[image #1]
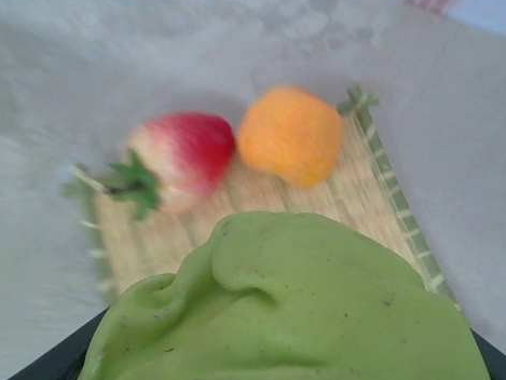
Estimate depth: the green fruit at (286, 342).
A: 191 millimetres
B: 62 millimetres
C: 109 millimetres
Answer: B: 62 millimetres
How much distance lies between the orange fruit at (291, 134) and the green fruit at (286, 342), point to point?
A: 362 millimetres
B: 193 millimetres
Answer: B: 193 millimetres
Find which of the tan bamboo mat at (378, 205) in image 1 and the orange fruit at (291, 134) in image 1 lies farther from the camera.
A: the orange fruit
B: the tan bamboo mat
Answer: B: the tan bamboo mat
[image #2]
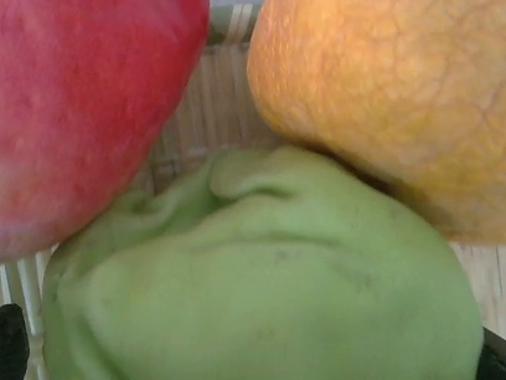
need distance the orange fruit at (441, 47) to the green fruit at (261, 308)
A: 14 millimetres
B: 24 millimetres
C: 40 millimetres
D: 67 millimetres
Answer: C: 40 millimetres
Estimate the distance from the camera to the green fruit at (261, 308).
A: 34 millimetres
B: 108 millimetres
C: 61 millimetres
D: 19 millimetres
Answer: C: 61 millimetres
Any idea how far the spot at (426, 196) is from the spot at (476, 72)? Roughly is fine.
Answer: 18 millimetres
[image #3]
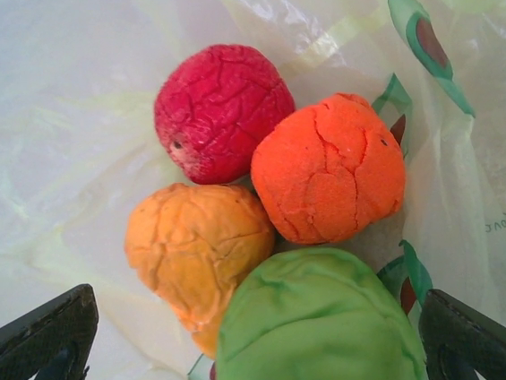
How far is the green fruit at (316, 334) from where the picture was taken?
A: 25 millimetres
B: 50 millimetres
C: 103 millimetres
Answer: C: 103 millimetres
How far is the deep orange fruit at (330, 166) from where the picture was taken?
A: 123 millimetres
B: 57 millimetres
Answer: A: 123 millimetres
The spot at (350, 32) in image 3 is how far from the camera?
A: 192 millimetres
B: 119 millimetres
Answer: A: 192 millimetres
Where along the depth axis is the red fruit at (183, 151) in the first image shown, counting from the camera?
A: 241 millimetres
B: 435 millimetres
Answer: A: 241 millimetres
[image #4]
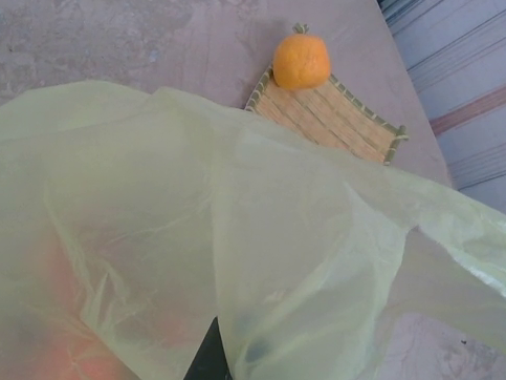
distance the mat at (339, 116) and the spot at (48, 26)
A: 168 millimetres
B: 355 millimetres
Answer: B: 355 millimetres
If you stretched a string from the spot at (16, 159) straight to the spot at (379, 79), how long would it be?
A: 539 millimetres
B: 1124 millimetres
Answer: A: 539 millimetres
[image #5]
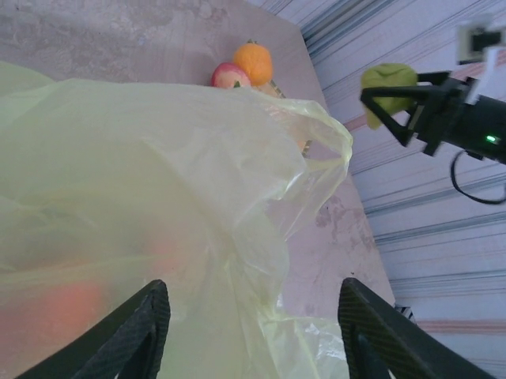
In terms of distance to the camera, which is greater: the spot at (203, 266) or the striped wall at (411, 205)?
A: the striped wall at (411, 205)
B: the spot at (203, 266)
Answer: A: the striped wall at (411, 205)
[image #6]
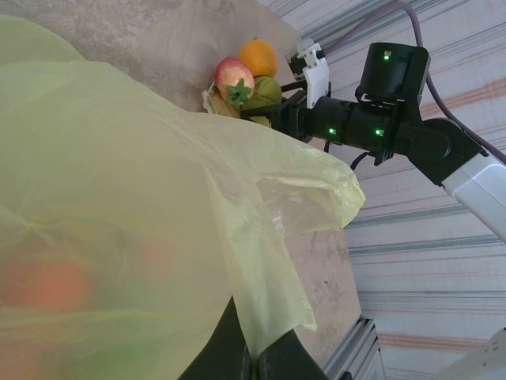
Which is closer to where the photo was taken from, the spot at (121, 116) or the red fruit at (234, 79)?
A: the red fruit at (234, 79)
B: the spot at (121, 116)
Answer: B: the spot at (121, 116)
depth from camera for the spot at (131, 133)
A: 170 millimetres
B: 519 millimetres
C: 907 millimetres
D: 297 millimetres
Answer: D: 297 millimetres
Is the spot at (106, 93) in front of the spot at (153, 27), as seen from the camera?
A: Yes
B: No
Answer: A: Yes
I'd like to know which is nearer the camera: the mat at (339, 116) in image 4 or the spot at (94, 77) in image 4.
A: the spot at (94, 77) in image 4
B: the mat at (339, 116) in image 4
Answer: A: the spot at (94, 77) in image 4
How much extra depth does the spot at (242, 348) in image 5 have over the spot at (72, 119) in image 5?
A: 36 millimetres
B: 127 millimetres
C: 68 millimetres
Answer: C: 68 millimetres
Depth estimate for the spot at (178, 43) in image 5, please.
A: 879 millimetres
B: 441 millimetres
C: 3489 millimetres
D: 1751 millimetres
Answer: B: 441 millimetres
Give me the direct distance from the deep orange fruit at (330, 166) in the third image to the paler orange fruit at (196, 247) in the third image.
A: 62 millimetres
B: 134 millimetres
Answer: A: 62 millimetres
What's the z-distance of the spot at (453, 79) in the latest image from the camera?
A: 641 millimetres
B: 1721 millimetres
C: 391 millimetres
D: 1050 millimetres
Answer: A: 641 millimetres
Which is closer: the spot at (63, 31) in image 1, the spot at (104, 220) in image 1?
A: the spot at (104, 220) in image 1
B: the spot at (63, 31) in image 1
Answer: A: the spot at (104, 220) in image 1
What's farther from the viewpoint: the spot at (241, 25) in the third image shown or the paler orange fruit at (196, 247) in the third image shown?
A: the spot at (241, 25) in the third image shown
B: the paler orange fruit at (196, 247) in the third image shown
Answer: A: the spot at (241, 25) in the third image shown
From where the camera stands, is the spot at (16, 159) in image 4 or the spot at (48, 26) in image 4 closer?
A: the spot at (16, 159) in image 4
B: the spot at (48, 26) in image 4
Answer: A: the spot at (16, 159) in image 4
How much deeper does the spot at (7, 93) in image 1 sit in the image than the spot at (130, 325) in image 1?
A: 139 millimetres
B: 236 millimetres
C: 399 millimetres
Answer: B: 236 millimetres
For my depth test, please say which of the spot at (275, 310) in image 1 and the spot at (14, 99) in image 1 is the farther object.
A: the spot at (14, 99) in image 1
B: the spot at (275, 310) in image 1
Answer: A: the spot at (14, 99) in image 1
